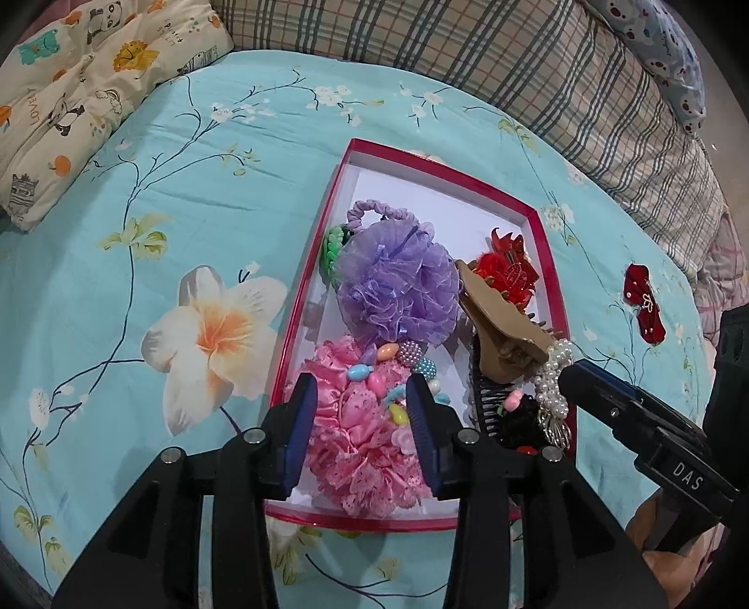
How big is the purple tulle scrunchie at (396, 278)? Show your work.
True size ≈ 6.4 cm
Edge pixels: (396, 219), (396, 341)
Apparent size = 341 − 219 = 122 px
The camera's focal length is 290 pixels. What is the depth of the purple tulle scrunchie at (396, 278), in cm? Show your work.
Distance = focal length × true size / apparent size = 290 × 6.4 / 122 = 15.2 cm
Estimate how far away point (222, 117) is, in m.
0.24
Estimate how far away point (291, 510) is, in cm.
11.4
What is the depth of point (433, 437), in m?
0.08
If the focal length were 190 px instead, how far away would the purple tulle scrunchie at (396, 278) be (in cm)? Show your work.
Distance = focal length × true size / apparent size = 190 × 6.4 / 122 = 10.0 cm
